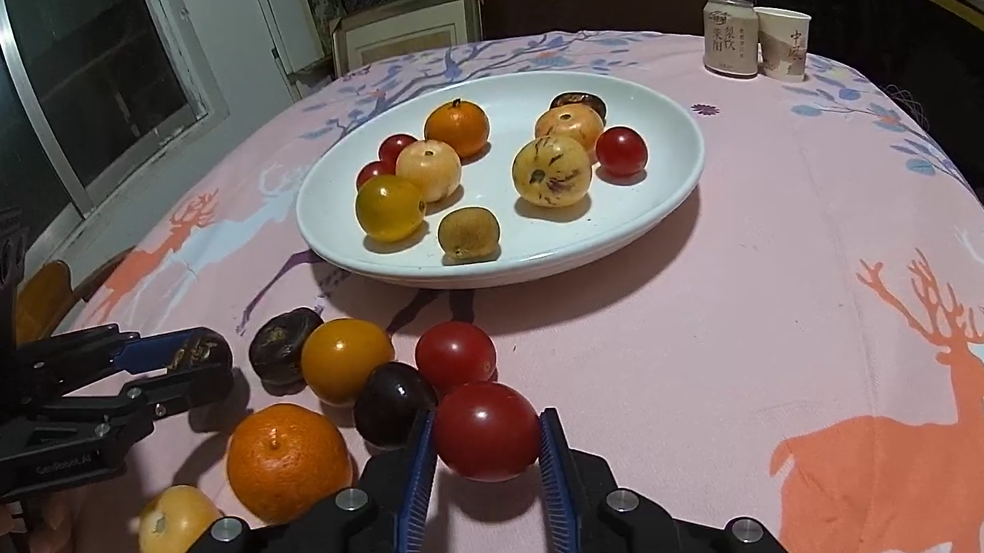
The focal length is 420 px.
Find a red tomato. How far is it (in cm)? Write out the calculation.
Pixel: (484, 427)
Edges: (483, 481), (488, 382)
Apparent size = sqrt((488 - 483)^2 + (481 - 382)^2) = 99 px
True size ≈ 2.8 cm
Distance from the camera = focal length * true size / apparent size = 420 * 2.8 / 99 = 11.9 cm
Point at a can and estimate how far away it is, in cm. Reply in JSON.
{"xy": [731, 25], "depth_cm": 31.3}
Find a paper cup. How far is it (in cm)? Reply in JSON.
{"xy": [784, 31], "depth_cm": 29.3}
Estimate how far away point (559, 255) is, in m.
0.158
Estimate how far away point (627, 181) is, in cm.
23.0
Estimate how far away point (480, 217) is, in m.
0.191
